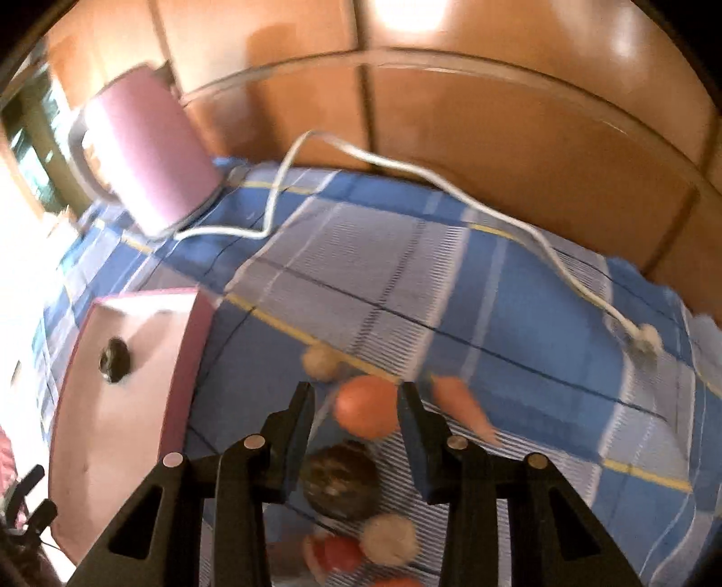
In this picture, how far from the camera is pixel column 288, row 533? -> 12.9 centimetres.
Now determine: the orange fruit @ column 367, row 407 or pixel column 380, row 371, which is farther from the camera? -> Pixel column 380, row 371.
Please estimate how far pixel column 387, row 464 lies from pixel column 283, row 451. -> 10.3 centimetres.
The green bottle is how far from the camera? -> Not in this picture.
